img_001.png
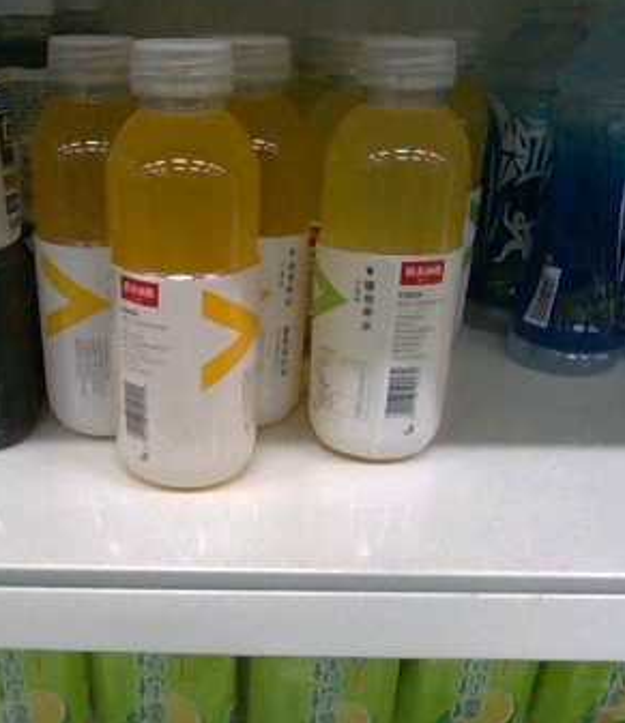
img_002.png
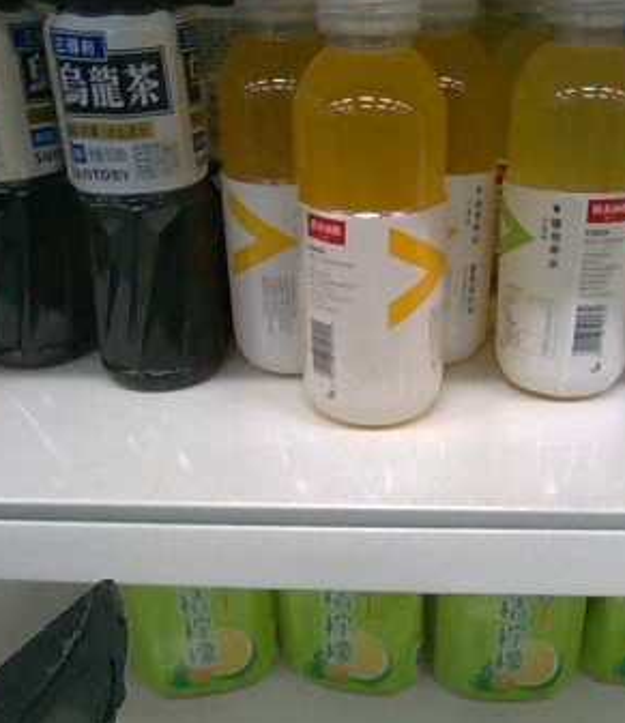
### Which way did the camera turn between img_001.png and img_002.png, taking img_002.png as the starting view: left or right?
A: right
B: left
A

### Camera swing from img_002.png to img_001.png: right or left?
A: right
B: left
A

